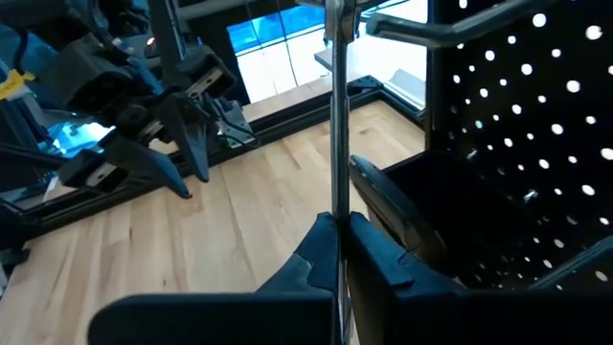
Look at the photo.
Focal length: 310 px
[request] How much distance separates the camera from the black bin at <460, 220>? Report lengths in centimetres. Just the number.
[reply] 19.7
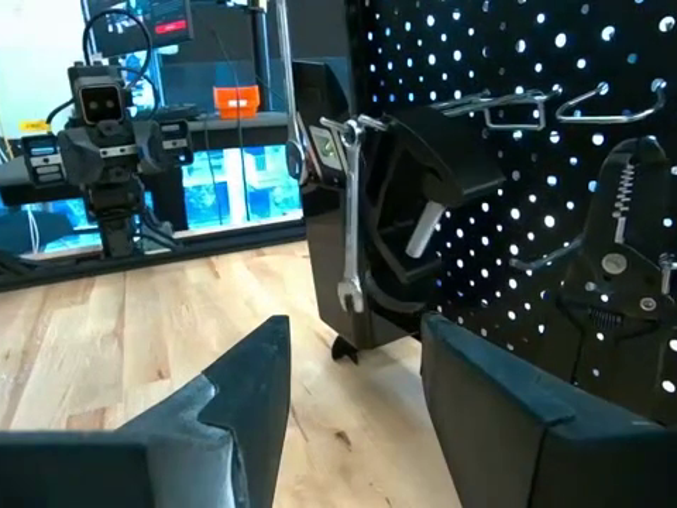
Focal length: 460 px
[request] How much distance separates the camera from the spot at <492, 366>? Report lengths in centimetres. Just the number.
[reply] 7.7
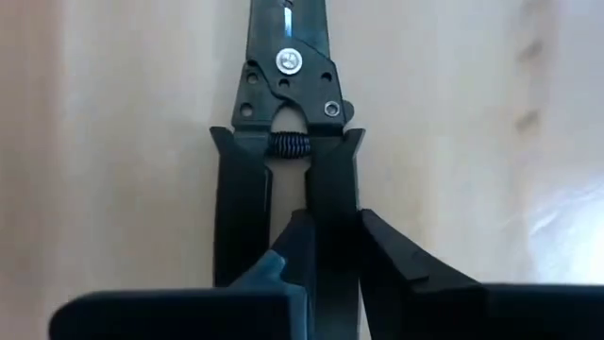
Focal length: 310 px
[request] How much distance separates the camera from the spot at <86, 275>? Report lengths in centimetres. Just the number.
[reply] 9.3
